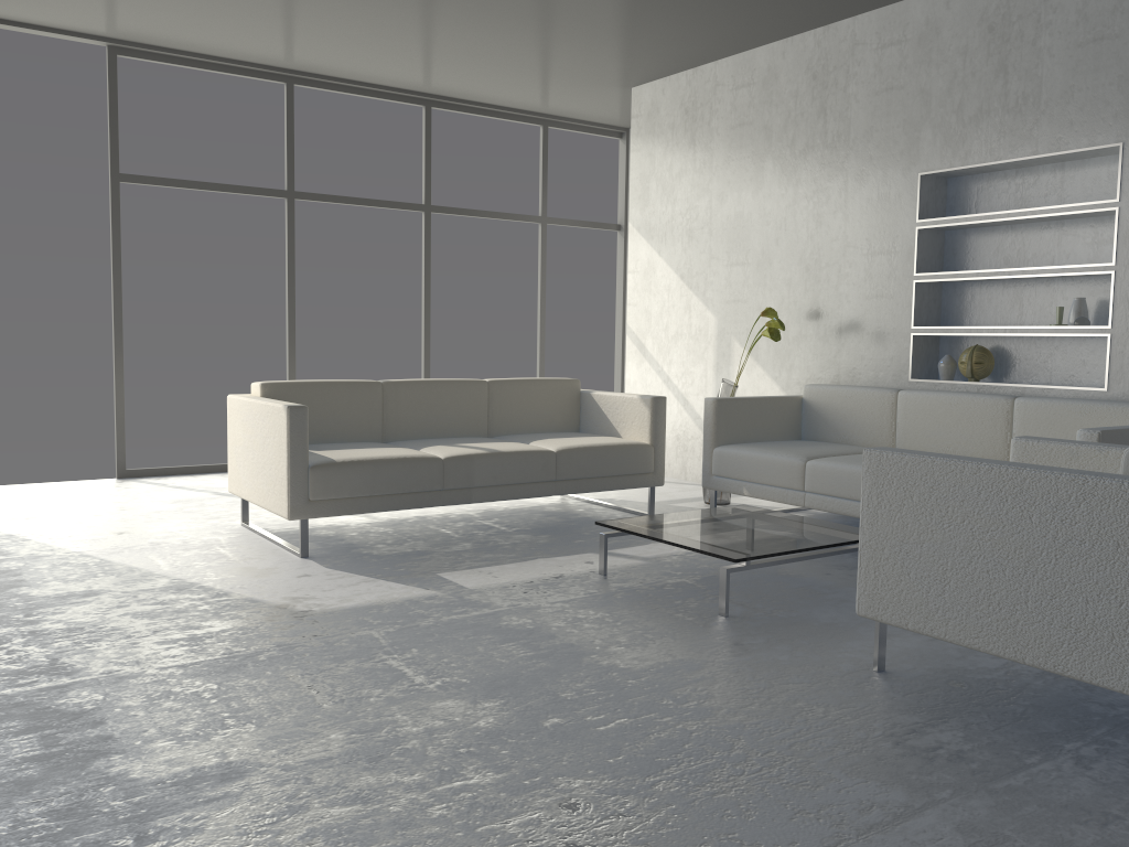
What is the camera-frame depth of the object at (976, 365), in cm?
454.1
